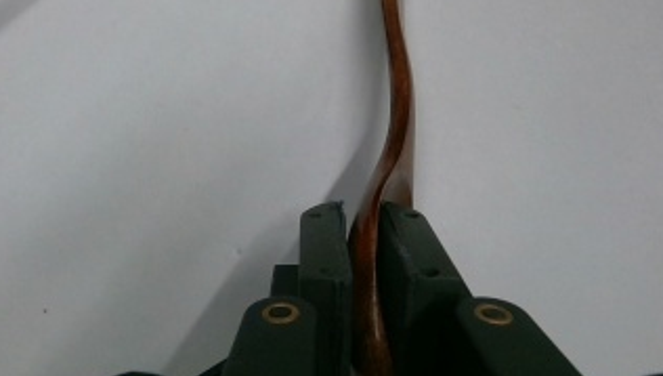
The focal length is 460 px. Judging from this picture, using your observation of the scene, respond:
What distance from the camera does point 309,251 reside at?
0.085 m

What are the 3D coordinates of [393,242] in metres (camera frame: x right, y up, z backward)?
(0.012, -0.010, -0.087)

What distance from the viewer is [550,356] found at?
0.198 feet

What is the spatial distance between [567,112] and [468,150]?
41mm

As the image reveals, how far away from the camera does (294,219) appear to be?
13.0cm

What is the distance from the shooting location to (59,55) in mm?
142

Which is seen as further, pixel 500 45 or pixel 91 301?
pixel 500 45

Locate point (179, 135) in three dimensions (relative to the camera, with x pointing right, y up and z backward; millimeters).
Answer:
(-46, 16, -136)

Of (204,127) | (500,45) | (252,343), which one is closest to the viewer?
(252,343)

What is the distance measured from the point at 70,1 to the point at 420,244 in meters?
0.143

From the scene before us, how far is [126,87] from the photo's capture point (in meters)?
0.141

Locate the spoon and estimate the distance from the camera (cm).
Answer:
(399, 95), 13.7 cm

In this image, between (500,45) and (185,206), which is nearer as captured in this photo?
(185,206)

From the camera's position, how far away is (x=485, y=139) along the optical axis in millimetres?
150

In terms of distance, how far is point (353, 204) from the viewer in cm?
12.9

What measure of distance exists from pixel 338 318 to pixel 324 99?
88 mm

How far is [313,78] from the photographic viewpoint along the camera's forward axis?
15.1cm

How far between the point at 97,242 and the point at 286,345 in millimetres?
81
